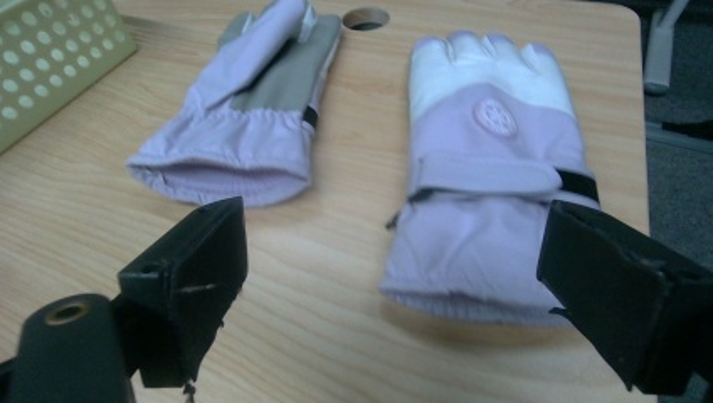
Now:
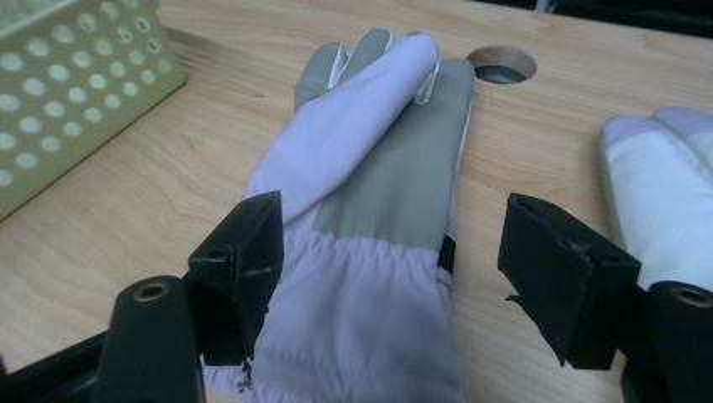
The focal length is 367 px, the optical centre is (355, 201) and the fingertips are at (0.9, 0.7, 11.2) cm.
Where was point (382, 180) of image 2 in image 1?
[271, 83]
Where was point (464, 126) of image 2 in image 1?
[329, 53]
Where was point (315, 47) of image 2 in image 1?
[233, 17]
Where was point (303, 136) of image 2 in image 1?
[221, 63]
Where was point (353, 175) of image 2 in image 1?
[255, 83]
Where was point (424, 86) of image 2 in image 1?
[304, 31]
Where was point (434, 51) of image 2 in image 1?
[302, 3]
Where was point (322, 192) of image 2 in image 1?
[231, 89]
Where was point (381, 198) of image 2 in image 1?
[270, 91]
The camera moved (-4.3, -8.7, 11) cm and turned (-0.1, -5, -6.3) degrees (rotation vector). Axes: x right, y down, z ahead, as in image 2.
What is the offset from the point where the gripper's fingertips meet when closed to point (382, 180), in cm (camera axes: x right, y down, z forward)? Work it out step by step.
Same point in image 1: (271, 83)
Lens distortion: small
With the camera's turn undone = (271, 83) rotated by (0.1, 5, 6.3) degrees = (317, 77)
Disparity in y = 77 − 180 = -103 px
Pixels from centre = 77 − 201 = -124 px
Depth = (focal length × move down − pixels from centre × move ahead) / disparity = (367 × (-8.7) − (-124) × 11) / (-103) = (-3192.9 − (-1364)) / (-103) = -1828.9 / (-103) = 17.8 cm
Right of the camera = (x − centre x) × depth / focal length = (382 − 355) × 17.8 / 367 = 1.3 cm
Down from the camera = (y − centre y) × depth / focal length = (180 − 201) × 17.8 / 367 = -1.0 cm
Offset = (right, down, depth) − fingertips = (1.3, -1.0, 17.8) − (0.9, 0.7, 11.2) = (0.4, -1.7, 6.6) cm
Would closing now pinch that exact spot? no
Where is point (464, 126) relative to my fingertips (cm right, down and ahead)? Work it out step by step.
Same point in image 1: (329, 53)
Lens distortion: small
With the camera's turn undone = (329, 53) rotated by (0.1, 5, 6.3) degrees = (377, 52)
Disparity in x = 377 − 464 = -87 px
Pixels from centre = 377 − 355 = 22 px
Depth = (focal length × move right − pixels from centre × move ahead) / disparity = (367 × (-4.3) − 22 × 11) / (-87) = (-1578.1 − 242) / (-87) = -1820.1 / (-87) = 20.9 cm
Right of the camera = (x − centre x) × depth / focal length = (464 − 355) × 20.9 / 367 = 6.2 cm
Down from the camera = (y − centre y) × depth / focal length = (126 − 201) × 20.9 / 367 = -4.3 cm
Offset = (right, down, depth) − fingertips = (6.2, -4.3, 20.9) − (0.9, 0.7, 11.2) = (5.3, -5.0, 9.7) cm
Would closing now pinch that exact spot? no
